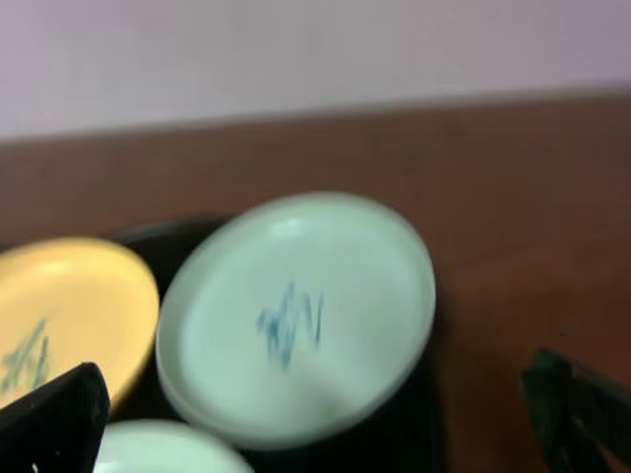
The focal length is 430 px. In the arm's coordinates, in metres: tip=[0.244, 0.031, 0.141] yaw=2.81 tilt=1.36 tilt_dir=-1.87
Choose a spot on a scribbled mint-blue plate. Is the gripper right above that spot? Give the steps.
Scribbled mint-blue plate: pixel (300, 300)
Going straight down, the gripper lands: below the picture
Error right in the picture ~ -0.021 m
Error up in the picture ~ 0.149 m
Picture right, in the arm's axes = (cos(yaw), sin(yaw)) = (cos(2.81), sin(2.81)) = (-0.946, 0.326)
Picture up, in the arm's axes = (-sin(yaw), cos(yaw)) = (-0.326, -0.946)
Move = error right * picture right + error up * picture up = -0.021 * (-0.946, 0.326) + 0.149 * (-0.326, -0.946) = (-0.029, -0.148) m
Target = tip + move = (0.244, 0.031) + (-0.029, -0.148) = (0.215, -0.117) m
Length of the move = sqrt((-0.029)**2 + (-0.148)**2) = 0.151 m
Lined up (within 0.02 m)? 0.151 >= 0.02, so no
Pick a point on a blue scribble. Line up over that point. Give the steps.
Blue scribble: pixel (279, 321)
Going straight down, the gripper lands: below the picture
Error right in the picture ~ -0.035 m
Error up in the picture ~ 0.134 m
Picture right, in the arm's axes = (cos(yaw), sin(yaw)) = (cos(2.81), sin(2.81)) = (-0.946, 0.326)
Picture up, in the arm's axes = (-sin(yaw), cos(yaw)) = (-0.326, -0.946)
Move = error right * picture right + error up * picture up = -0.035 * (-0.946, 0.326) + 0.134 * (-0.326, -0.946) = (-0.011, -0.138) m
Target = tip + move = (0.244, 0.031) + (-0.011, -0.138) = (0.233, -0.107) m
Length of the move = sqrt((-0.011)**2 + (-0.138)**2) = 0.138 m
Lined up before the move (within 0.02 m)? 0.138 >= 0.02, so no
